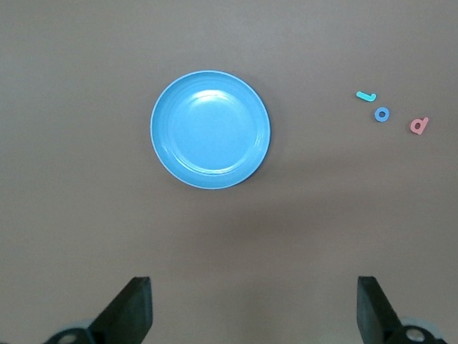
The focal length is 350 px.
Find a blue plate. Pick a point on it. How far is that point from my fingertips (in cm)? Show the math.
Where the fingertips would meet: pixel (255, 284), depth ≈ 16.4 cm
Blue plate: pixel (209, 118), depth ≈ 59.3 cm
Ahead = object depth − fingertip depth = 59.3 − 16.4 = 42.9 cm
Right of the fingertips ≈ -10.5 cm
Down from the fingertips ≈ -11.9 cm
Total distance = √(ahead² + right² + down²) = √(42.9² + (-10.5)² + (-11.9)²) = 45.7 cm
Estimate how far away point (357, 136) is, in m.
0.610
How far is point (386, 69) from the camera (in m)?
0.591
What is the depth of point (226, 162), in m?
0.604
